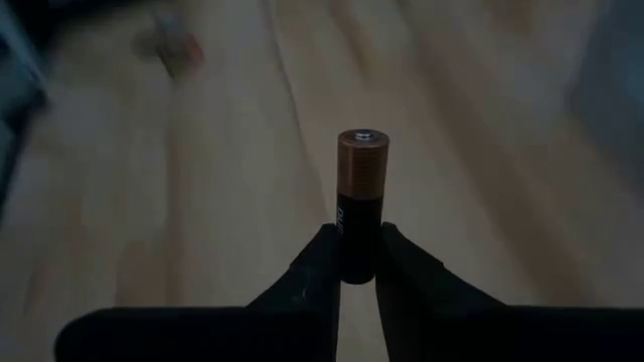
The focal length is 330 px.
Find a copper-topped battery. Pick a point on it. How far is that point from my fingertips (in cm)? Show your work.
Where the fingertips would meet: at (356, 238), depth ≈ 10.9 cm
Copper-topped battery: at (363, 144), depth ≈ 8.8 cm
Ahead = object depth - fingertip depth = 8.8 - 10.9 = -2.1 cm
Right of the fingertips ≈ 0.0 cm
Down from the fingertips ≈ -2.9 cm
Total distance = √(ahead² + right² + down²) = √((-2.1)² + 0.0² + (-2.9)²) = 3.6 cm
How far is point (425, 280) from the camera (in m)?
0.066
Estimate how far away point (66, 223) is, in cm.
31.4
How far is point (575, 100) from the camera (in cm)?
24.6
